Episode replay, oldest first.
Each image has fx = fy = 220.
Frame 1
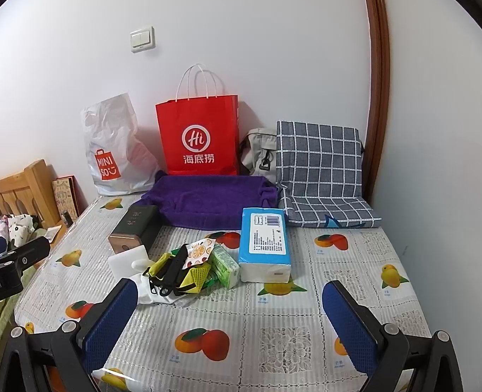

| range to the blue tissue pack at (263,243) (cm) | 38 |
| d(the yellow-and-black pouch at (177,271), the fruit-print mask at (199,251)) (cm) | 5 |
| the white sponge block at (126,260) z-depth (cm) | 35 |
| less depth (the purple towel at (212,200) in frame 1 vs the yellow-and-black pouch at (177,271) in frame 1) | yellow-and-black pouch |
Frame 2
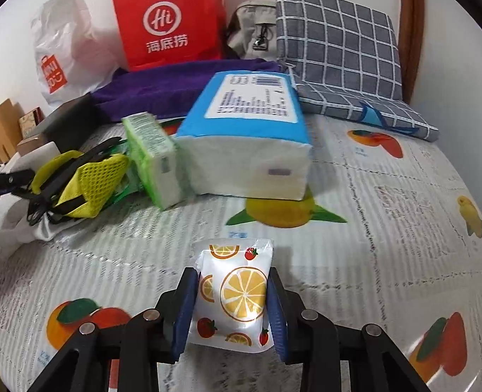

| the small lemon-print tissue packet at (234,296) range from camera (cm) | 10 |
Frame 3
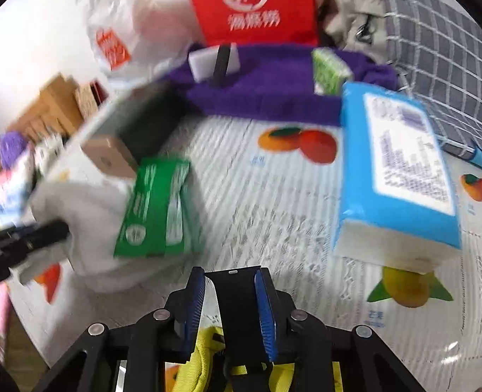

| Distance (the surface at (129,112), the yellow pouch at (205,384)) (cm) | 26 |
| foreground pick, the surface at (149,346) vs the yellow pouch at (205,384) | surface at (149,346) |
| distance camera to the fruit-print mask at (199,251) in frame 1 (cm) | 37 |
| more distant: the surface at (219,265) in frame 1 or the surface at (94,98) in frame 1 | surface at (94,98) in frame 1 |
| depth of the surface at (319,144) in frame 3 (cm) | 21 |
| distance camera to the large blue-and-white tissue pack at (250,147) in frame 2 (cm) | 13 |
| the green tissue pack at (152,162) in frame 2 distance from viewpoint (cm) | 13 |
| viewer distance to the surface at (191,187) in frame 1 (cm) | 66 |
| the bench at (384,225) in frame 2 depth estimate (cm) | 15 |
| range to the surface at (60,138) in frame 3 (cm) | 86 |
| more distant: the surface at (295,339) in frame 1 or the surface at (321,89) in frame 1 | surface at (321,89) in frame 1 |
